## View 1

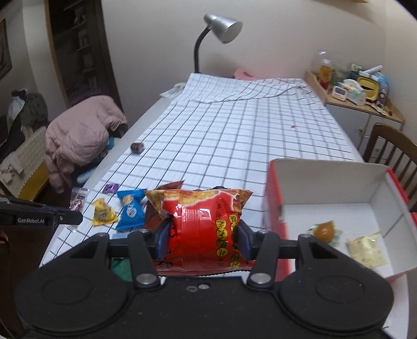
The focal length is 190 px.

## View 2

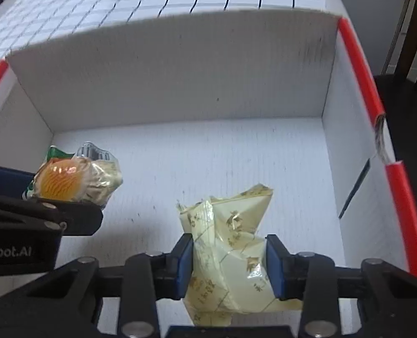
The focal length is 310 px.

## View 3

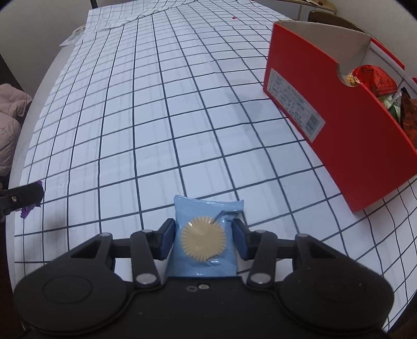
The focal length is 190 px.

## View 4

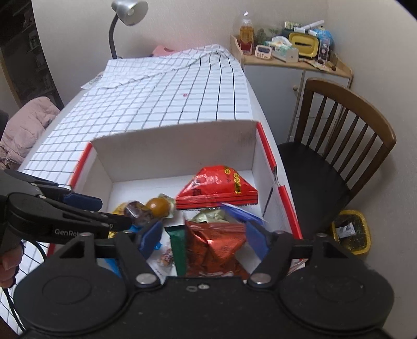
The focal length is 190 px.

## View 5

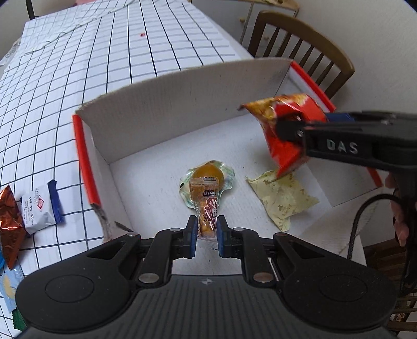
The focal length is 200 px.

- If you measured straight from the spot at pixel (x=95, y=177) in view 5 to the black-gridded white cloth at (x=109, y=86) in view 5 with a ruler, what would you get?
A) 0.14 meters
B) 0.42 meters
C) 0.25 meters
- C) 0.25 meters
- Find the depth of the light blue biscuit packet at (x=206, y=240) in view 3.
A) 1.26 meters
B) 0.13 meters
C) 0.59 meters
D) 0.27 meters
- B) 0.13 meters
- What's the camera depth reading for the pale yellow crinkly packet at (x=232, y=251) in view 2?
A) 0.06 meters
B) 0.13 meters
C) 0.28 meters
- B) 0.13 meters
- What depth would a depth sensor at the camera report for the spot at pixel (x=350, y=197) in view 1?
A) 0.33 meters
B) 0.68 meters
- A) 0.33 meters
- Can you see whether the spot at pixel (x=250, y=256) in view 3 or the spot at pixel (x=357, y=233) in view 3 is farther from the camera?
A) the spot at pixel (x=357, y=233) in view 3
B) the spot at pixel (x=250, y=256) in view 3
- A) the spot at pixel (x=357, y=233) in view 3
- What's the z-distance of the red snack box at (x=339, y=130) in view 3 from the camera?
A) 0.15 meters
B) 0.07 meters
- A) 0.15 meters
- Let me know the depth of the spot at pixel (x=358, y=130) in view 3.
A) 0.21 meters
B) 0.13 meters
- B) 0.13 meters
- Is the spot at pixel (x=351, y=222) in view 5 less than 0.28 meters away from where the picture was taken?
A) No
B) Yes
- B) Yes
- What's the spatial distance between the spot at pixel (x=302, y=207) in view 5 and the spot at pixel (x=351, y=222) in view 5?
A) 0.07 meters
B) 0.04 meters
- A) 0.07 meters
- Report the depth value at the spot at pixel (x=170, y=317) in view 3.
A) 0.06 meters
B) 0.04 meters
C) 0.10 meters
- B) 0.04 meters
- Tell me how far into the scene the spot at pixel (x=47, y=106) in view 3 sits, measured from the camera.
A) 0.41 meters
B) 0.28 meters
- B) 0.28 meters
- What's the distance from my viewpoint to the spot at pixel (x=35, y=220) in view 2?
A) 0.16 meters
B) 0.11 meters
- B) 0.11 meters
